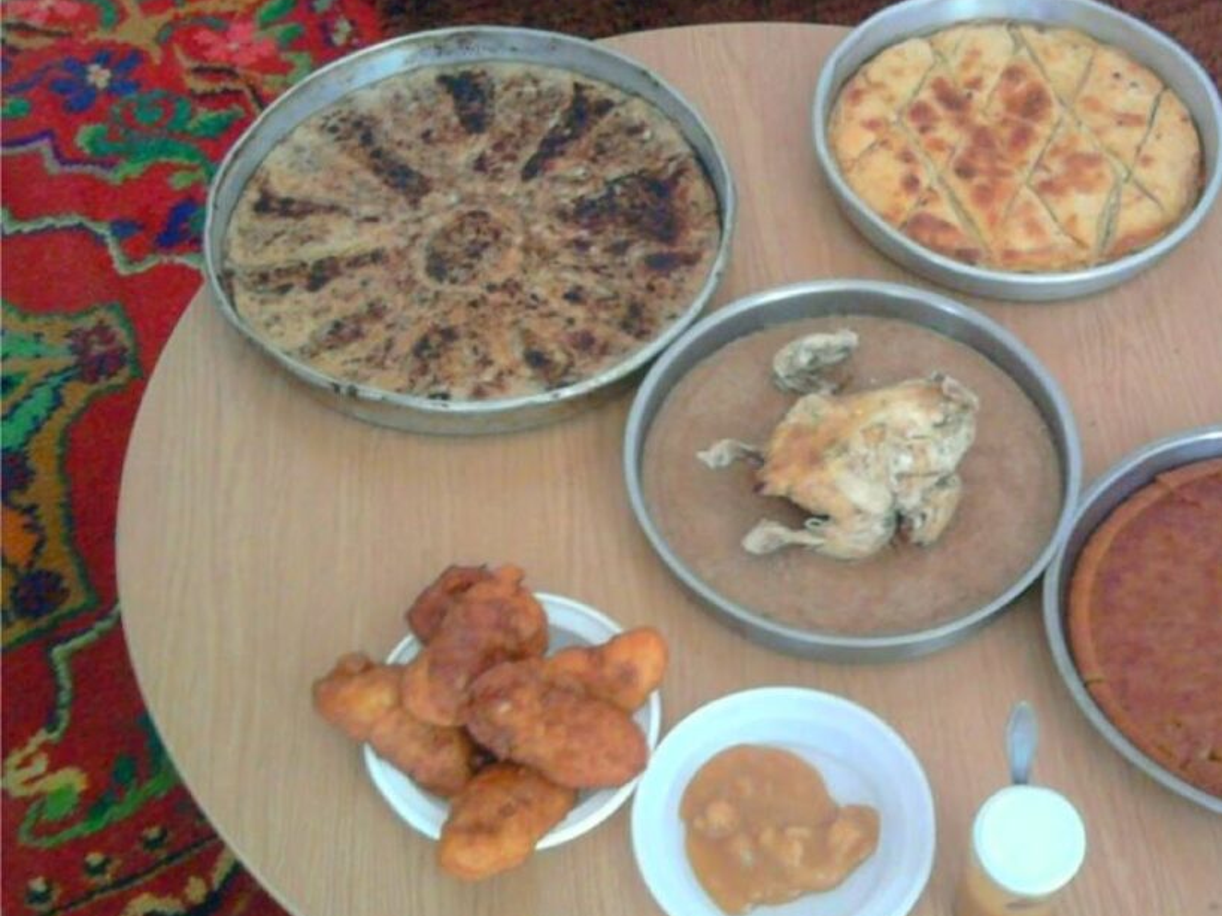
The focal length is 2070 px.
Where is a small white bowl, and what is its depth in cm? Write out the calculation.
Position in the image: (845, 778)
Endpoints: (631, 807), (931, 842)
Size in pixels = sqrt((931 - 631)^2 + (842 - 807)^2) = 302 px
Actual size: about 20.7 cm
Distance = focal length * actual size / size in pixels = 2070 * 20.7 / 302 = 141.9 cm
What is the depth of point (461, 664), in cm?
140.4
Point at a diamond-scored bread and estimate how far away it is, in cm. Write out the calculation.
Position in the image: (1018, 145)
Endpoints: (831, 121), (1201, 172)
Size in pixels = sqrt((1201 - 831)^2 + (172 - 121)^2) = 373 px
Actual size: about 32.0 cm
Distance = focal length * actual size / size in pixels = 2070 * 32.0 / 373 = 177.6 cm
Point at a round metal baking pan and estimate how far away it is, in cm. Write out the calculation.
Position in the image: (449, 54)
Endpoints: (202, 248), (728, 178)
Size in pixels = sqrt((728 - 202)^2 + (248 - 178)^2) = 531 px
Actual size: about 44.4 cm
Distance = focal length * actual size / size in pixels = 2070 * 44.4 / 531 = 173.1 cm
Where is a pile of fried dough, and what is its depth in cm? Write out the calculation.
Position in the image: (497, 715)
Endpoints: (314, 684), (643, 739)
Size in pixels = sqrt((643 - 314)^2 + (739 - 684)^2) = 334 px
Actual size: about 22.7 cm
Distance = focal length * actual size / size in pixels = 2070 * 22.7 / 334 = 140.7 cm
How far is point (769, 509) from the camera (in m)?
1.573
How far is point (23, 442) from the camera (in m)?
2.130
